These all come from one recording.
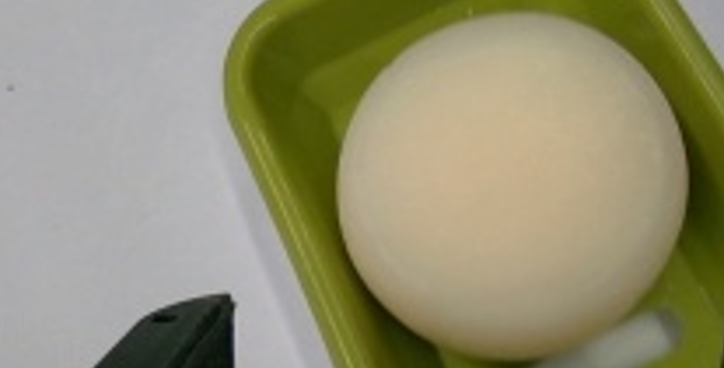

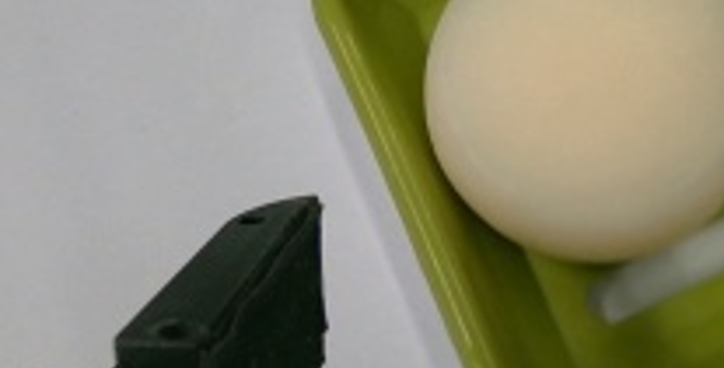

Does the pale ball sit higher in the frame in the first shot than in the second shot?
no
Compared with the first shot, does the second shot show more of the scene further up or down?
down
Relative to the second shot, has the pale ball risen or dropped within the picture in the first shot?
dropped
